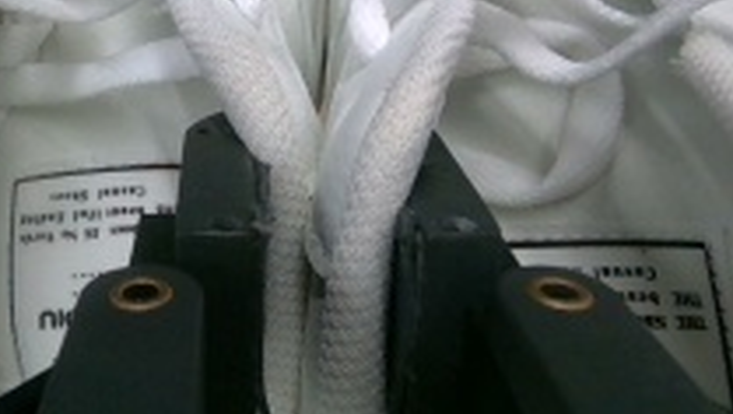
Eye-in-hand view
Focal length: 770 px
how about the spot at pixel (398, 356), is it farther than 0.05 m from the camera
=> yes
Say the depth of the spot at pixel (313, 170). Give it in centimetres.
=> Looks like 9.9 cm.
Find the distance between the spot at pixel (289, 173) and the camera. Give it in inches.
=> It's 3.7 in away.
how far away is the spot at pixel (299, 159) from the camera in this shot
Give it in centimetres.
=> Its depth is about 9.6 cm.
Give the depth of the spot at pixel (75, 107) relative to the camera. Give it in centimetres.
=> The depth is 14.3 cm.
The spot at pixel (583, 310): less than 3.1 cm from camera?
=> no
